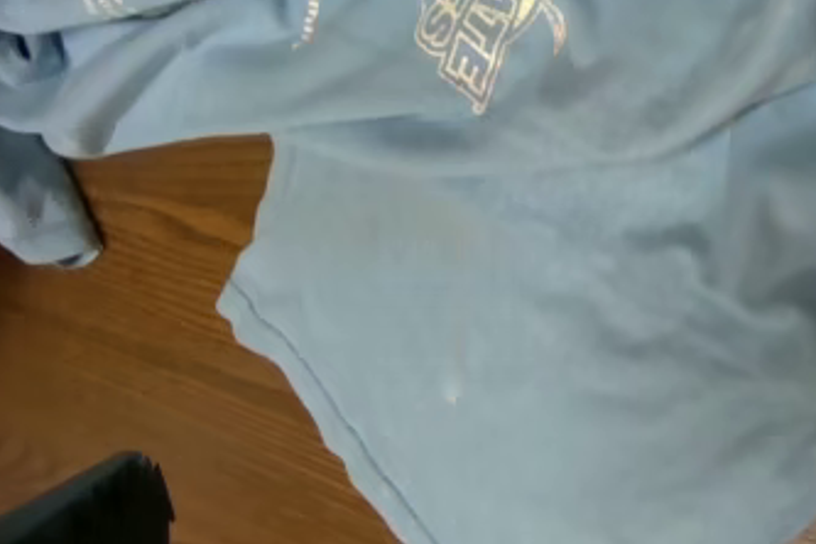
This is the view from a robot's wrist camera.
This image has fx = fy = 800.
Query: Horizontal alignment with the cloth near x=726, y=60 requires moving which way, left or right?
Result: To bring the tool in line with the cloth near x=726, y=60, nudge it right.
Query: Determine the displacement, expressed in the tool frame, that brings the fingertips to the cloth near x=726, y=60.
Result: In the end effector's frame, the offset from the fingertips to the cloth near x=726, y=60 is 4.9 cm to the right, 2.2 cm up and 12.6 cm forward.
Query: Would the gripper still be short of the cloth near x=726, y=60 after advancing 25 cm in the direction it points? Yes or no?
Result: no
